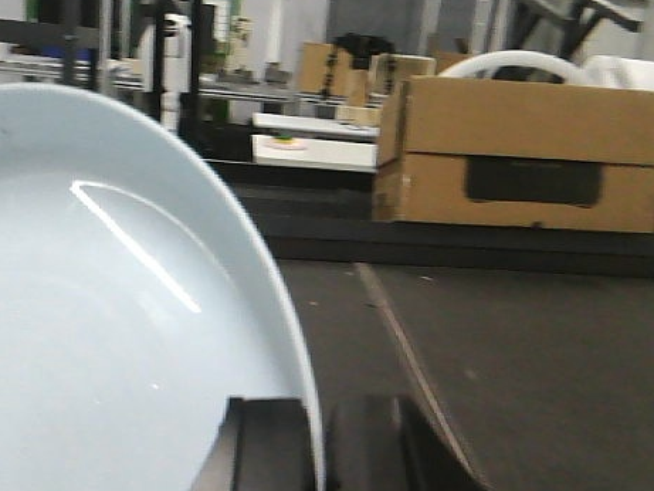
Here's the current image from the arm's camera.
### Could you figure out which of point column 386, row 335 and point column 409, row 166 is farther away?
Point column 409, row 166.

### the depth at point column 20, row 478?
About 166 mm.

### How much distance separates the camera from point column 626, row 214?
About 1370 mm.

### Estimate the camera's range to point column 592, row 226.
About 1367 mm.

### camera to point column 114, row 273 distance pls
About 177 mm.

